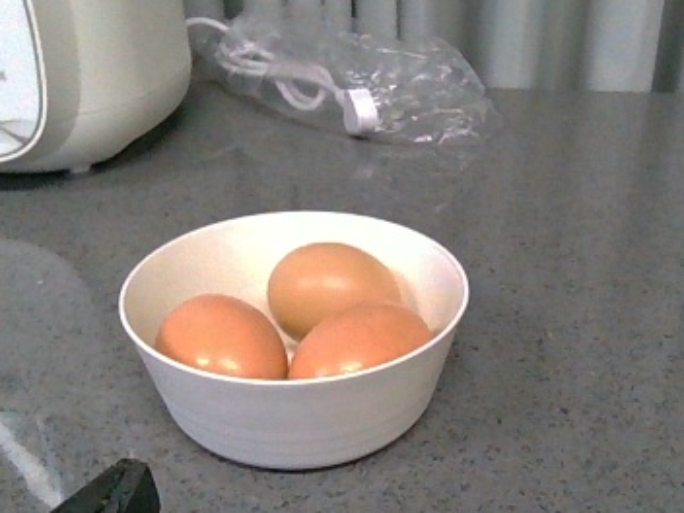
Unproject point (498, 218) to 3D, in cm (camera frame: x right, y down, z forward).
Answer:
(8.8, -2.1, 43.1)

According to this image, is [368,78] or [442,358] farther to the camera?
[368,78]

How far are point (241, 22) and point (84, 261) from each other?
0.335m

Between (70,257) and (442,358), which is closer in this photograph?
(442,358)

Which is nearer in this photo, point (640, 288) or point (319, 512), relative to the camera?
point (319, 512)

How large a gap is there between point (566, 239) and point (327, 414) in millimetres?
224

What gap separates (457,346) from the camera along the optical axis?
0.315m

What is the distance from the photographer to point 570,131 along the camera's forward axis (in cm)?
57.5

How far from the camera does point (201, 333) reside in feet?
0.822

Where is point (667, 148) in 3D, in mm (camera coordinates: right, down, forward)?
(230, -76, 538)

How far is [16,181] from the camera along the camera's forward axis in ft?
1.586

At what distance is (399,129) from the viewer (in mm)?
543

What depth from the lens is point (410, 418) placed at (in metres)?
0.257

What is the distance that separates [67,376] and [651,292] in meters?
0.259

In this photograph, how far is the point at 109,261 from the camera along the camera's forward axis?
1.280ft

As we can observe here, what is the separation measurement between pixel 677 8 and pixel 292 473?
593 mm

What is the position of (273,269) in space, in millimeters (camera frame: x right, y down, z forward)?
(-27, 5, 315)

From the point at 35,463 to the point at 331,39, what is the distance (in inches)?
16.38

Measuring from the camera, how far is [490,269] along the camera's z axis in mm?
378

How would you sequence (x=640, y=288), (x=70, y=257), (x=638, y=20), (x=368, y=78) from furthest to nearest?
(x=638, y=20), (x=368, y=78), (x=70, y=257), (x=640, y=288)

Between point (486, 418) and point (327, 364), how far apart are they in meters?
0.071

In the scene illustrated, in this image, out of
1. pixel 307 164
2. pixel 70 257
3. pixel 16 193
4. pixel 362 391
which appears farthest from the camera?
pixel 307 164

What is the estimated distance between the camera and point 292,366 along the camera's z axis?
0.823ft
